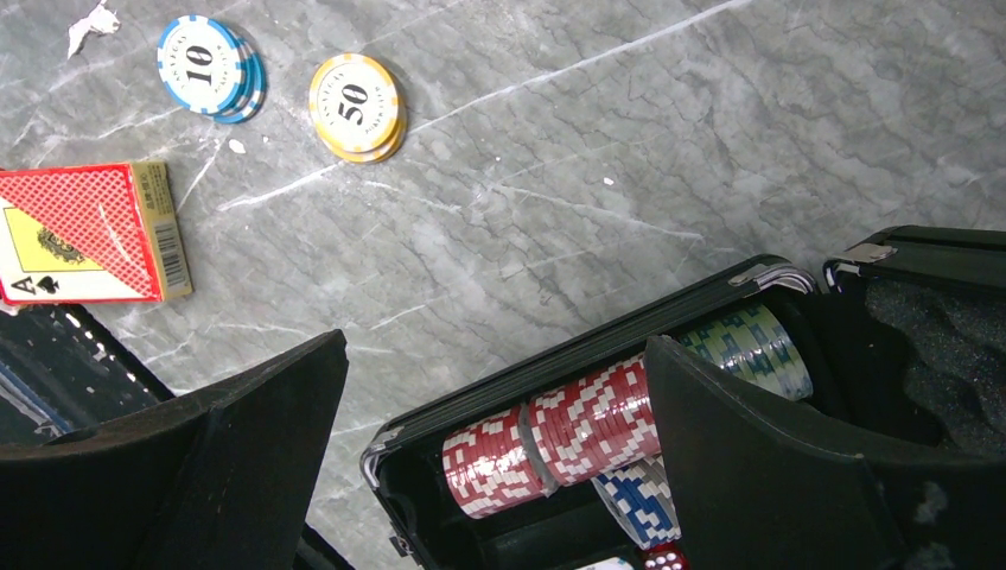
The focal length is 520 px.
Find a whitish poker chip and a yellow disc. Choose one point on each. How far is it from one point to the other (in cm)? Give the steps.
Whitish poker chip: at (201, 68), depth ~ 22.2 cm
Yellow disc: at (354, 106), depth ~ 21.7 cm
Gap in the image plane ~ 7.1 cm
Depth gap = 22.2 - 21.7 = 0.5 cm
Distance = sqrt(gap in the image plane**2 + depth gap**2) = sqrt(7.1**2 + 0.5**2) = 7.1 cm
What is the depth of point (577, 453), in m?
0.20
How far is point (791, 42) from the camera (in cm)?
19.7
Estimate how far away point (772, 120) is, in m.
0.20
